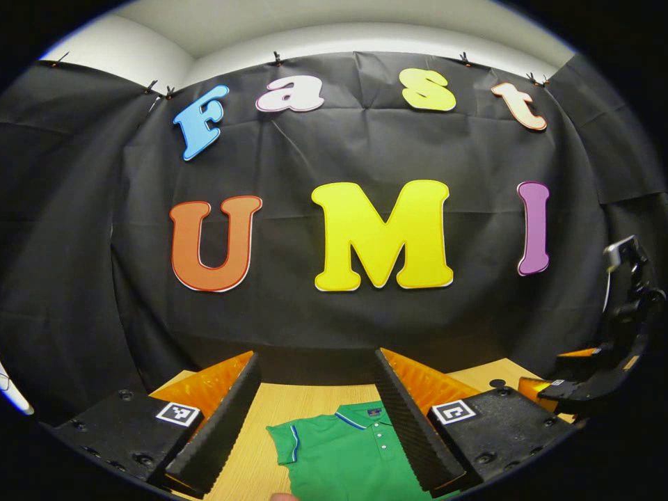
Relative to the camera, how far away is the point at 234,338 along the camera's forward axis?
49.6 centimetres

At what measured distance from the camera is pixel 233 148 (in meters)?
0.520

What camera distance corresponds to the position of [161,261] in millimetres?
511

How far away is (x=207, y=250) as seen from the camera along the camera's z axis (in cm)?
51.9

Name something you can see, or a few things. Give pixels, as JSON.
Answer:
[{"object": "square black-and-white marker tags", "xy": [177, 413]}]

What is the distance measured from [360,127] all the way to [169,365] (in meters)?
1.011

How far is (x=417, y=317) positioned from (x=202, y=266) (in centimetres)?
56.5

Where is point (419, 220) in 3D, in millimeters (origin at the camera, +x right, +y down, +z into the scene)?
(199, -81, 489)

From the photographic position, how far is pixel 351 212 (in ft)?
1.637

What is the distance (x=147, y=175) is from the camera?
509mm

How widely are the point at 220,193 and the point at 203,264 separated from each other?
217mm

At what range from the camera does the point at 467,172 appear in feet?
1.597

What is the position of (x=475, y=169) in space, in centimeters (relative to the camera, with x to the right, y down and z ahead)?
(38.8, -25.4, 48.4)

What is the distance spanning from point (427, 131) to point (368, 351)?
675 mm

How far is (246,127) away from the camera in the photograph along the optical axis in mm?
518
